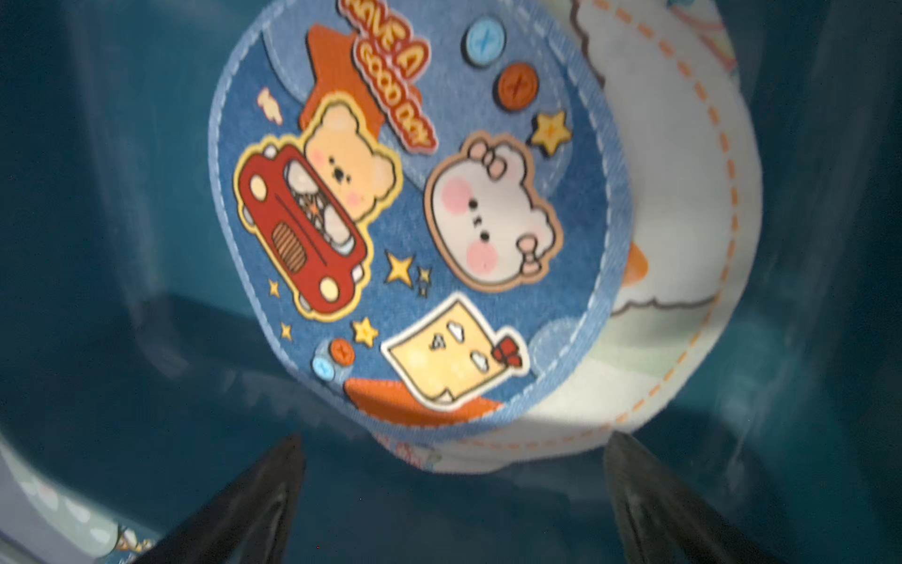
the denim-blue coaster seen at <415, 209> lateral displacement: Left 15 mm.
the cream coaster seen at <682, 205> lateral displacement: Right 76 mm.
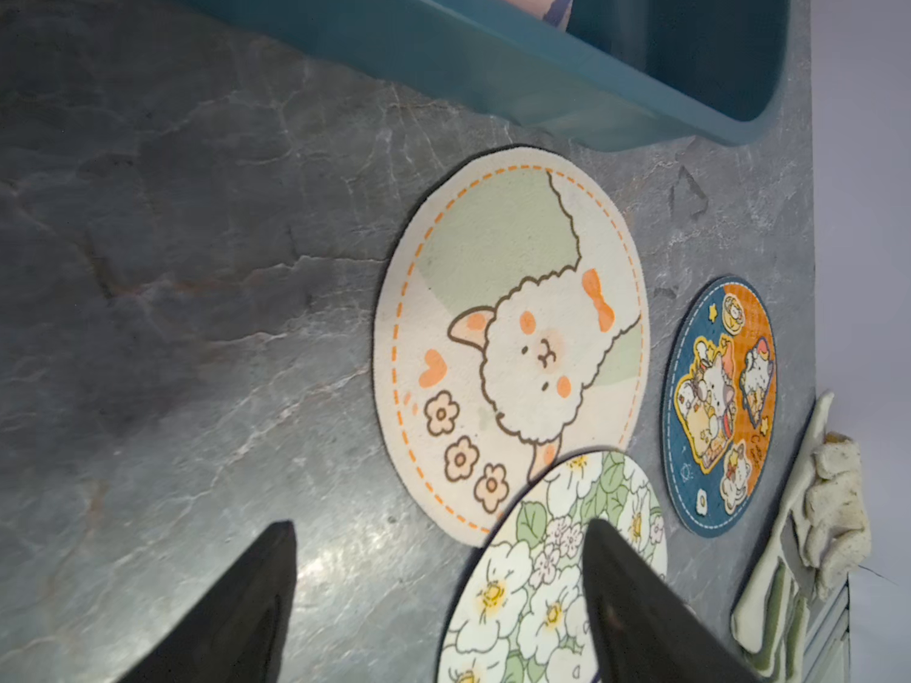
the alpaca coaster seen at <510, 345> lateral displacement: Right 39 mm.
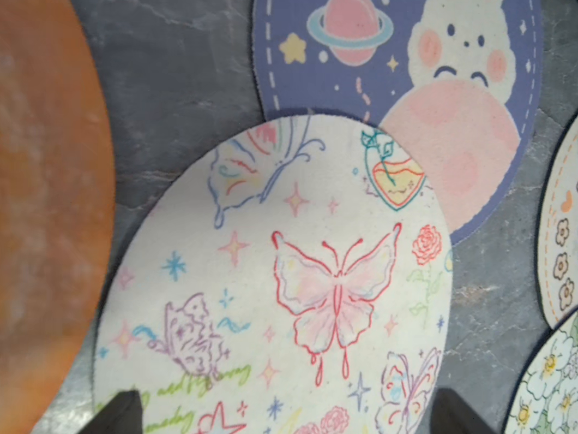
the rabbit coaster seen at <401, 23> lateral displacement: Right 55 mm.
